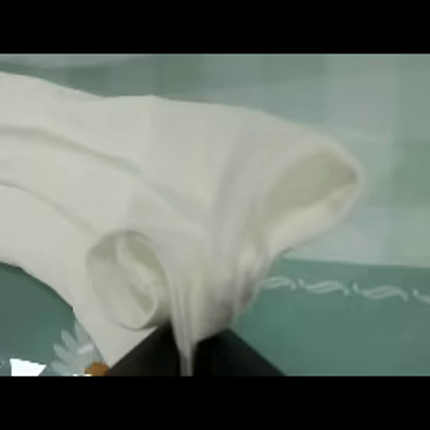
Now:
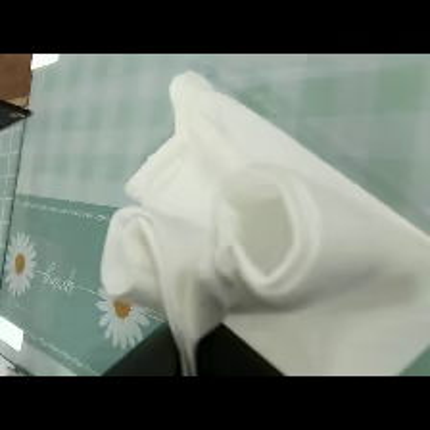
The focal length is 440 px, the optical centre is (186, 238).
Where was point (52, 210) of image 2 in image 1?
out of view
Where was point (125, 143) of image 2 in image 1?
out of view
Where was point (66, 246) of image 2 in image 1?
out of view
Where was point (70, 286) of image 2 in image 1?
out of view
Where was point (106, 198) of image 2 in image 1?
out of view
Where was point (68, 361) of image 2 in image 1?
out of view
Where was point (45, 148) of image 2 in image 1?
out of view
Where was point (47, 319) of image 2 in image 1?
out of view
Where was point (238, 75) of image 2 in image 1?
out of view
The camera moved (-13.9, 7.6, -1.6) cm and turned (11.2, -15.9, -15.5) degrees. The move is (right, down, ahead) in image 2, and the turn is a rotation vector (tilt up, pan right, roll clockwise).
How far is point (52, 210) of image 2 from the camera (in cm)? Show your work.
Same point in image 1: out of view, so can't triangulate
Estimated depth: about 79.7 cm
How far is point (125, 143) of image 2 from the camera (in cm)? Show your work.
Same point in image 1: out of view, so can't triangulate
Estimated depth: about 66.5 cm
